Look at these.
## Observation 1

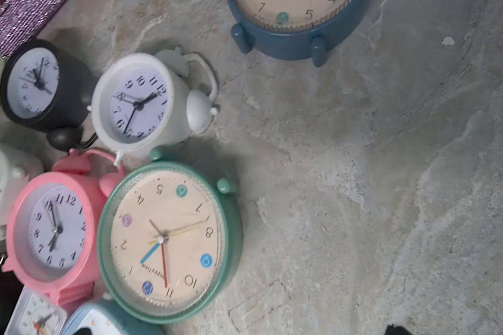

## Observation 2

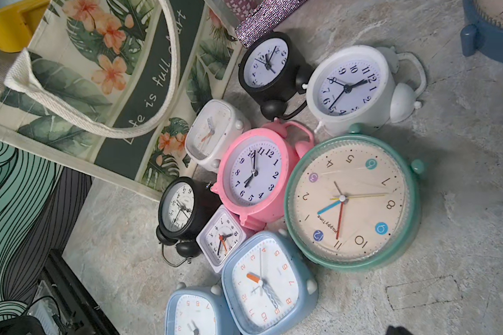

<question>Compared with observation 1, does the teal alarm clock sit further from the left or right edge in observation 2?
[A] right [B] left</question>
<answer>[B]</answer>
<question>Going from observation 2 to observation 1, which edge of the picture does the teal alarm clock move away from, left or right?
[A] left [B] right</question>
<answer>[B]</answer>
